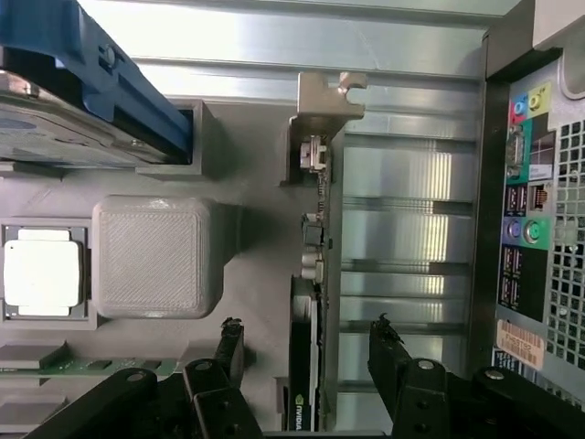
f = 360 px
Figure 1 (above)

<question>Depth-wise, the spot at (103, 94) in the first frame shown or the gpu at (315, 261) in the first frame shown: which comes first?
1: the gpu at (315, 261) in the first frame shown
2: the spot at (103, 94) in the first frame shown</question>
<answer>2</answer>
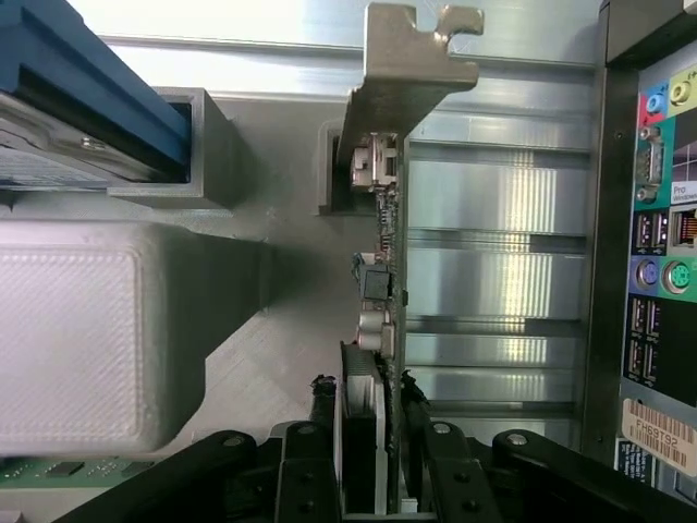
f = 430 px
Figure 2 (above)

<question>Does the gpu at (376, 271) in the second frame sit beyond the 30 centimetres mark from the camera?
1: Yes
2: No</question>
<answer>2</answer>
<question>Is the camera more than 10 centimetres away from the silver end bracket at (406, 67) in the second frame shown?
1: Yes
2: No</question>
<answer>2</answer>
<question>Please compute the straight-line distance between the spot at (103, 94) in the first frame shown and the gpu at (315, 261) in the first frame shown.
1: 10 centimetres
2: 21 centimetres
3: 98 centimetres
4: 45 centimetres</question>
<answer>1</answer>
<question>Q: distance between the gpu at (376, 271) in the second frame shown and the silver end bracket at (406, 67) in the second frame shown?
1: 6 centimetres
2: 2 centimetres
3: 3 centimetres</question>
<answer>1</answer>
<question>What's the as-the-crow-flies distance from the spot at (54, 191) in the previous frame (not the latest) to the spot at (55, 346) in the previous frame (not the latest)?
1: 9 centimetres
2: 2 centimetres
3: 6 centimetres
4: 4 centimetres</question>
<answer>1</answer>
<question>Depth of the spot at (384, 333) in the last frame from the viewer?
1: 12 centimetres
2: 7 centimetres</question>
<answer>1</answer>
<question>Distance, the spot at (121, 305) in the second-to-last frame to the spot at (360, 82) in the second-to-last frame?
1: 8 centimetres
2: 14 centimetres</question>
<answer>1</answer>
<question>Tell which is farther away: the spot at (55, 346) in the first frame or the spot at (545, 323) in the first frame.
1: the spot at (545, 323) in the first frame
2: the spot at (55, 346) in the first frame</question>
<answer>2</answer>
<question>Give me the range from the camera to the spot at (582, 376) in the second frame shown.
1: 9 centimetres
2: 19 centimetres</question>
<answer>2</answer>
